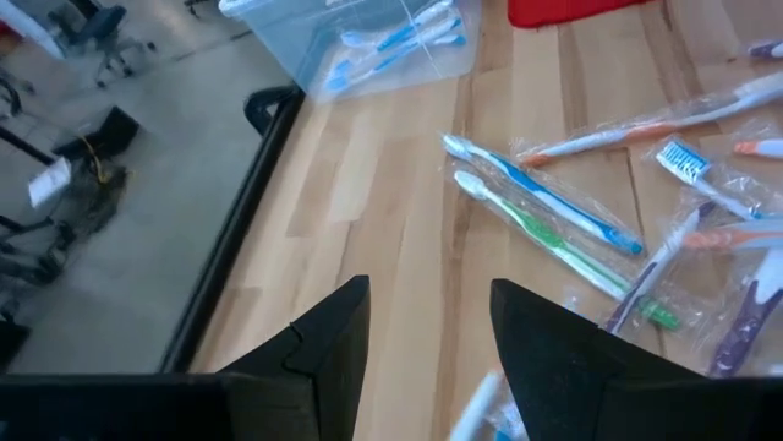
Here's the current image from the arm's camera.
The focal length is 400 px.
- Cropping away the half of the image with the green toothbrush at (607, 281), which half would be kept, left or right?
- Left.
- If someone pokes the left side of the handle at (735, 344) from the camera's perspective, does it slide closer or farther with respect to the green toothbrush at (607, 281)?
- Farther.
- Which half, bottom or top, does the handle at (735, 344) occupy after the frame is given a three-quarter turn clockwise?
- Top.
